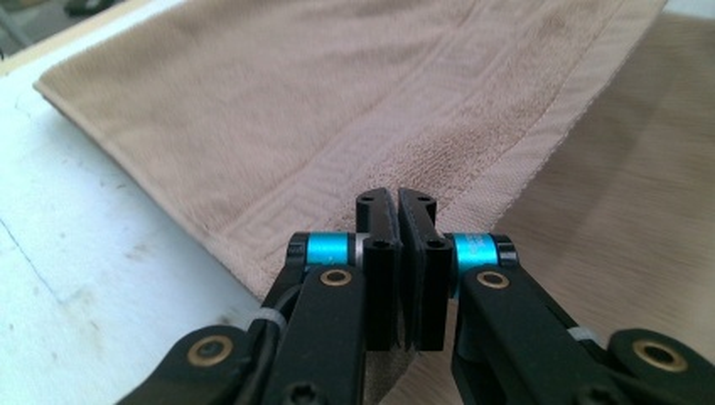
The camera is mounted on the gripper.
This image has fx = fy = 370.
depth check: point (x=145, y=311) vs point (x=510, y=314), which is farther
point (x=145, y=311)
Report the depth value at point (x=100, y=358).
I'd say 16.7 centimetres.
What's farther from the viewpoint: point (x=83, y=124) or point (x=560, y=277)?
Point (x=83, y=124), by depth.
